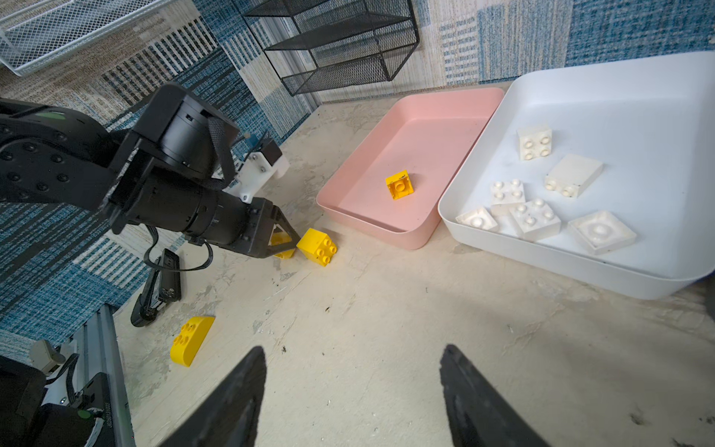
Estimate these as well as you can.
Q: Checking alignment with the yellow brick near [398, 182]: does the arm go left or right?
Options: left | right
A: right
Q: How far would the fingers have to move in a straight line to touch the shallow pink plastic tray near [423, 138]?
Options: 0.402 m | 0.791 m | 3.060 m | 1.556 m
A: 0.402 m
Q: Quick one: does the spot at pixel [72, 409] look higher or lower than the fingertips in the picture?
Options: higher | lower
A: lower
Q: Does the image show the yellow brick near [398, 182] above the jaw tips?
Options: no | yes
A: yes
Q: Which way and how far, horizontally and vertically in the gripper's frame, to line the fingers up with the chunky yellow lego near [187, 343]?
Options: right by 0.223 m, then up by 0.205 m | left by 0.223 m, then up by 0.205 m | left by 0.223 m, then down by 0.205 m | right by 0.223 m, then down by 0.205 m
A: left by 0.223 m, then down by 0.205 m
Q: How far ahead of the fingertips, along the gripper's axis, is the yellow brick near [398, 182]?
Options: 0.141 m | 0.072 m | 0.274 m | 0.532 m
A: 0.274 m
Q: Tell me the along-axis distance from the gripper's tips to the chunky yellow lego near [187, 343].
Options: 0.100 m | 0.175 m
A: 0.175 m
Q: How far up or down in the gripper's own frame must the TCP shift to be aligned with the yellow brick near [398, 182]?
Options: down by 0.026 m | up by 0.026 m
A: down by 0.026 m
